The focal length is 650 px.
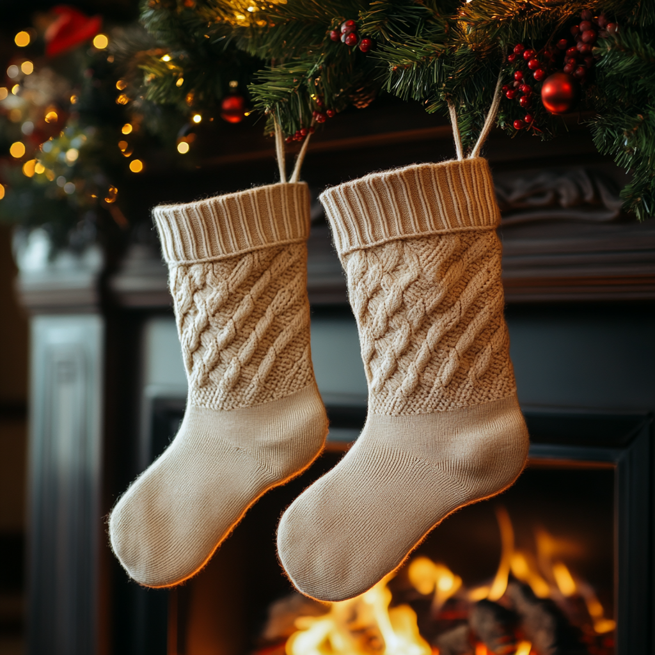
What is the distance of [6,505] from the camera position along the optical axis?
229cm

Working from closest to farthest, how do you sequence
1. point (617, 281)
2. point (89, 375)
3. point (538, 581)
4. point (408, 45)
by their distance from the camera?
point (408, 45)
point (617, 281)
point (538, 581)
point (89, 375)

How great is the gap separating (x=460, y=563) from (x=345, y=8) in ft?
3.46

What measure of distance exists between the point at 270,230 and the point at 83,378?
857mm

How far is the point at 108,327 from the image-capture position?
144 cm

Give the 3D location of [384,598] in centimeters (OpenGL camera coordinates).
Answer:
(12, -56, -134)

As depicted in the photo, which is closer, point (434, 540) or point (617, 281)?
point (617, 281)

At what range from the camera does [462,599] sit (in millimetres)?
1280

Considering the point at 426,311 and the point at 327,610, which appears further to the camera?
the point at 327,610

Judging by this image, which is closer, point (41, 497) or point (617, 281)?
point (617, 281)

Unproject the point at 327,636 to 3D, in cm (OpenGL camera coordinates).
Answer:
(0, -65, -135)

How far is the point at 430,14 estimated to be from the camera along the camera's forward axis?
0.75 m

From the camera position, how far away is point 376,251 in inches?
29.0

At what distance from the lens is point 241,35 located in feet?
2.83

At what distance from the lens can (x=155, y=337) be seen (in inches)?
56.6

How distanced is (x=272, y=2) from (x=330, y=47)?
92mm

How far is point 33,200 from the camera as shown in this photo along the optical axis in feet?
4.50

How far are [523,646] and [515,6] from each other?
1.07 m

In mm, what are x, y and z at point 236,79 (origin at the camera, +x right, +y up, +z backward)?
(-141, 383, -999)

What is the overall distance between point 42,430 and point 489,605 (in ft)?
3.49

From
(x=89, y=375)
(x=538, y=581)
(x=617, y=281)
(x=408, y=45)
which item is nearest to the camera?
(x=408, y=45)

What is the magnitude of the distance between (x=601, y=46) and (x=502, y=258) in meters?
0.45

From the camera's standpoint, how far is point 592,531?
3.85 feet
